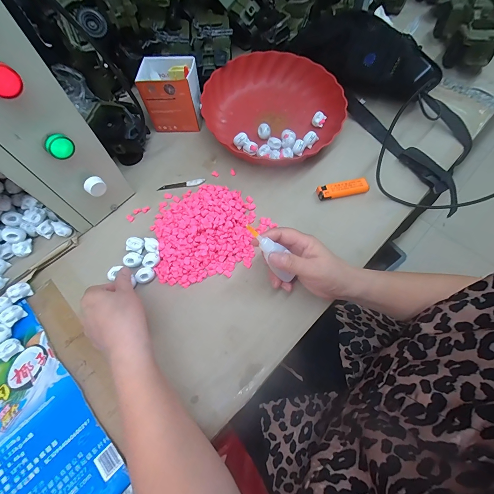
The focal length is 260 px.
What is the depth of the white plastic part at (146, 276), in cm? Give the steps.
Endpoints: (134, 275), (155, 275)
Real size ≈ 2.9 cm
Size in pixels = 155 - 134 = 21 px
Distance = focal length · real size / size in pixels = 260 · 2.9 / 21 = 35.9 cm
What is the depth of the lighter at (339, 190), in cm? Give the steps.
Endpoints: (317, 194), (368, 184)
Real size ≈ 8.4 cm
Size in pixels = √((368 - 317)² + (194 - 184)²) = 52 px
Distance = focal length · real size / size in pixels = 260 · 8.4 / 52 = 42.0 cm
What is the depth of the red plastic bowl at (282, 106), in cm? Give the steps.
Endpoints: (200, 107), (347, 107)
Real size ≈ 26.3 cm
Size in pixels = 347 - 200 = 147 px
Distance = focal length · real size / size in pixels = 260 · 26.3 / 147 = 46.5 cm
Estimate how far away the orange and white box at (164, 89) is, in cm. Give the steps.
Endpoints: (167, 56), (167, 132)
Real size ≈ 13.6 cm
Size in pixels = 132 - 56 = 76 px
Distance = focal length · real size / size in pixels = 260 · 13.6 / 76 = 46.5 cm
